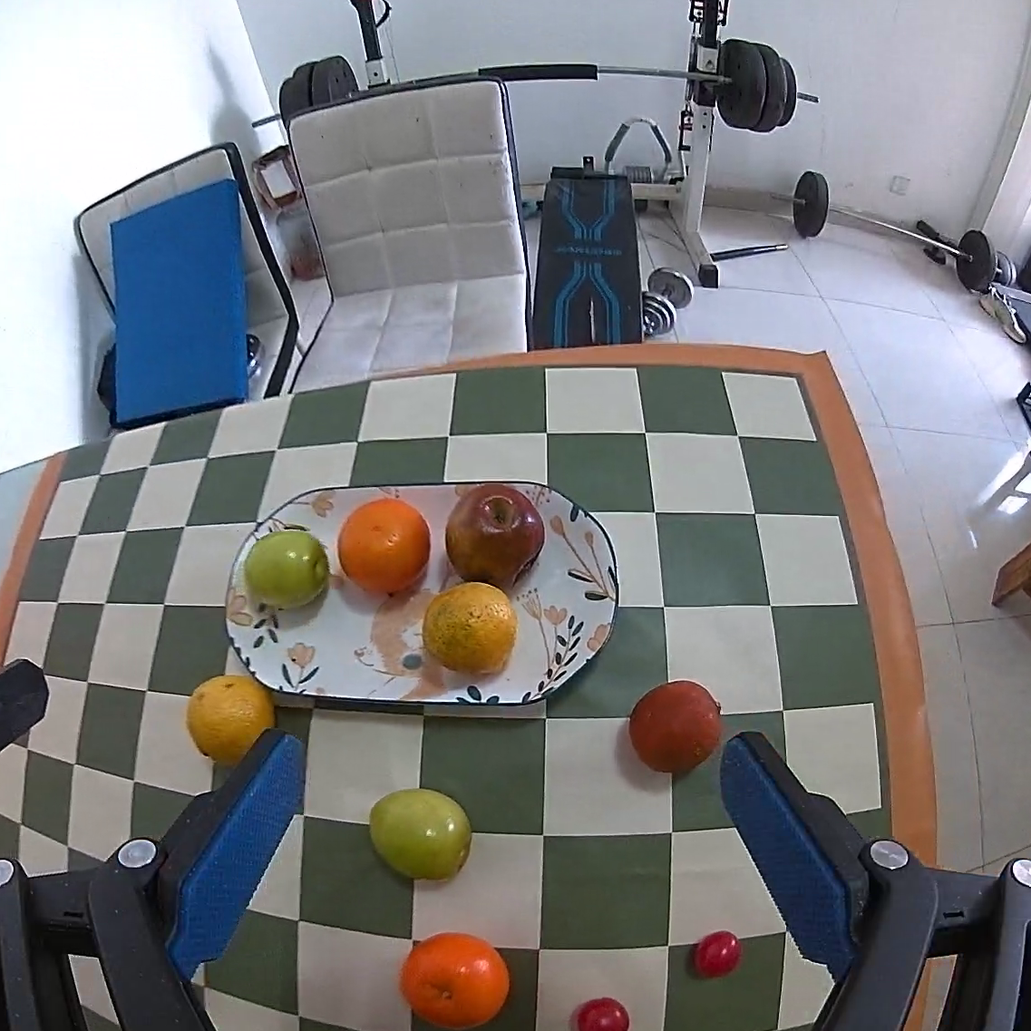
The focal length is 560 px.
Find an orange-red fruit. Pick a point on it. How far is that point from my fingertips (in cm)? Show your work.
Where the fingertips would meet: pixel (514, 735), depth ≈ 12.9 cm
Orange-red fruit: pixel (677, 720), depth ≈ 29.7 cm
Ahead = object depth − fingertip depth = 29.7 − 12.9 = 16.8 cm
Right of the fingertips ≈ 9.3 cm
Down from the fingertips ≈ 4.1 cm
Distance = √(ahead² + right² + down²) = √(16.8² + 9.3² + 4.1²) = 19.6 cm
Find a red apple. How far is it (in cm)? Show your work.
Pixel: (496, 528)
Opposite edges: (451, 511), (534, 560)
Span in the image = √((534 − 451)² + (560 − 511)²) = 96 px
Real span ≈ 6.1 cm
Depth = focal length × real span / span in the image = 560 × 6.1 / 96 = 35.6 cm
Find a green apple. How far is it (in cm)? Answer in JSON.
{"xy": [421, 827], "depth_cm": 28.8}
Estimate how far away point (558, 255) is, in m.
1.401
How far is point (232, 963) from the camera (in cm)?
29.2
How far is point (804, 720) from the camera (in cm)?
33.4
